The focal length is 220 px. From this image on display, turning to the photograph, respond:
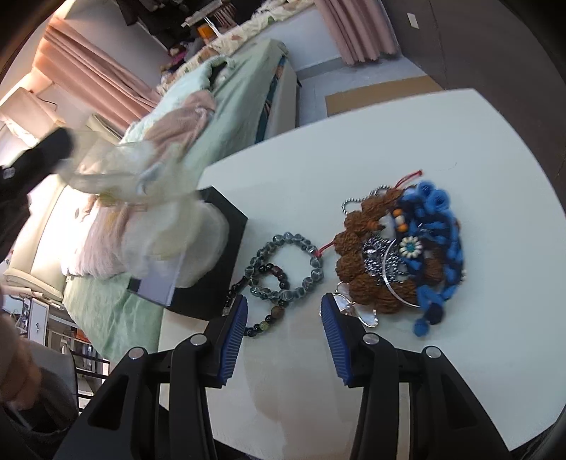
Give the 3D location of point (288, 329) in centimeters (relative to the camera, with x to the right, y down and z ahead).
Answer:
(0.4, 6.7, 15.8)

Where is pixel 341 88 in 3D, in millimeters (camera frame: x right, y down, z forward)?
(361, -958, 1068)

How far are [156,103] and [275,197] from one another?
6.741ft

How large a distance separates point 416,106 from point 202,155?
1.290 ft

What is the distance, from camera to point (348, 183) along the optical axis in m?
0.19

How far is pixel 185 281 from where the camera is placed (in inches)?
6.32

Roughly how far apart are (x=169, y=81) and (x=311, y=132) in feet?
6.54

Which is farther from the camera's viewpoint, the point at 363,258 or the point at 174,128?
the point at 174,128

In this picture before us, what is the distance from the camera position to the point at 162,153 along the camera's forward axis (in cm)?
44.3

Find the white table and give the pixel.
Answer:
[492, 348]

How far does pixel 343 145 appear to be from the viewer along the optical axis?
0.21 m

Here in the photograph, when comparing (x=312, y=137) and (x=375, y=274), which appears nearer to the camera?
(x=375, y=274)

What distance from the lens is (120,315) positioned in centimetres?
31.6

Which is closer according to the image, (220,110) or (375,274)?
(375,274)

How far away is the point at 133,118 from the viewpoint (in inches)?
60.27

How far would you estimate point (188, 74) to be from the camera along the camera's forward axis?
2.341 ft

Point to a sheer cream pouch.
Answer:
(148, 197)

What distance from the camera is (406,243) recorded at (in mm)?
118

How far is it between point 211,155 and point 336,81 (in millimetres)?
1267
